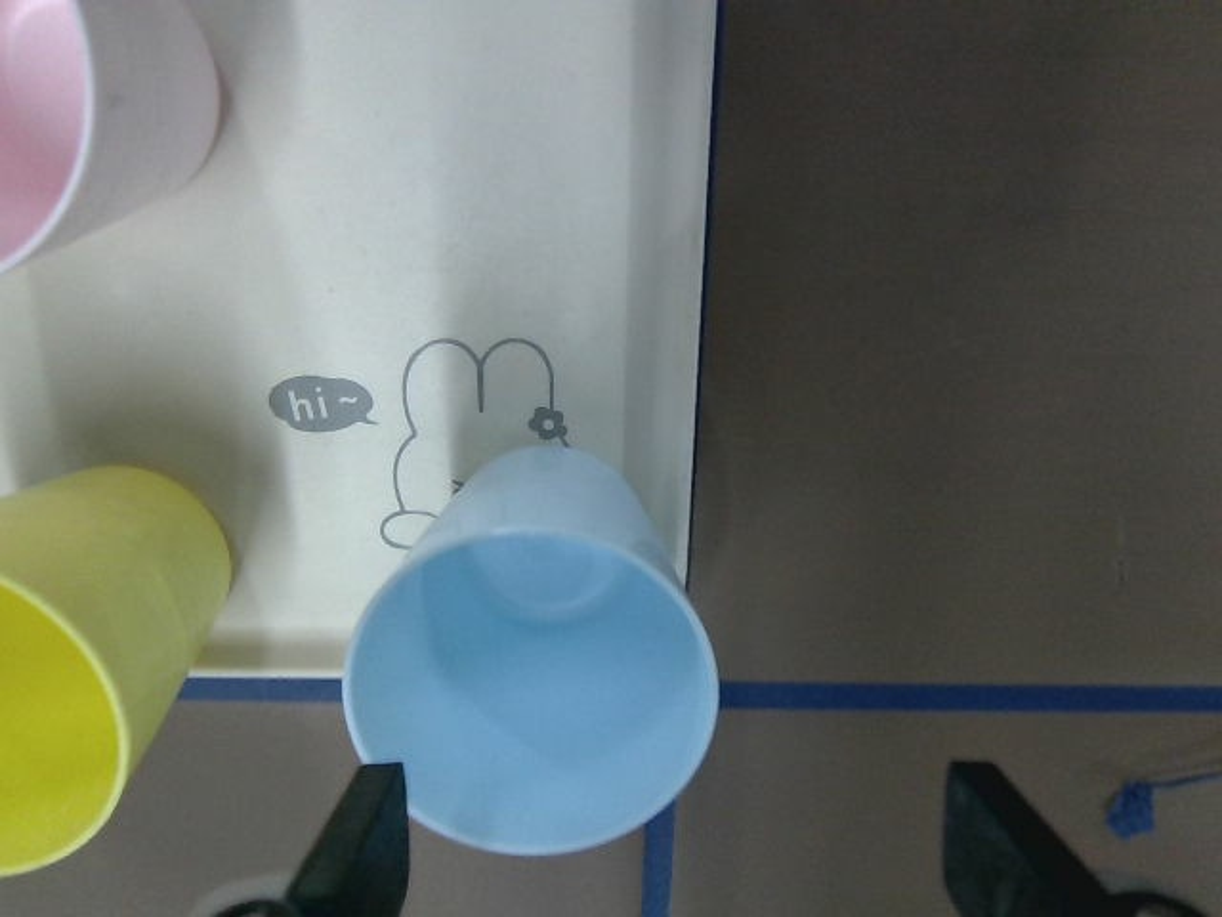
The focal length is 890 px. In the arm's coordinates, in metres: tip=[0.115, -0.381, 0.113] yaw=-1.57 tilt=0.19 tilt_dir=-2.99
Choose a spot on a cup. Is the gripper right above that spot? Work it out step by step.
Cup: at (111, 554)
Where the gripper would land: (647, 546)
Gap right in the image ≈ -0.125 m
Gap up in the image ≈ 0.027 m
Image right, in the arm's axes = (cos(yaw), sin(yaw)) = (cos(-1.57), sin(-1.57)) = (0.001, -1.000)
Image up, in the arm's axes = (-sin(yaw), cos(yaw)) = (1.000, 0.001)
Move = gap right × image right + gap up × image up = -0.125 × (0.001, -1.000) + 0.027 × (1.000, 0.001) = (0.027, 0.125) m
New position = tip + move = (0.115, -0.381) + (0.027, 0.125) = (0.142, -0.256) m
Length of the move = √(0.027² + 0.125²) = 0.128 m
Lined up (within 0.02 m)? 0.128 ≥ 0.02, so no
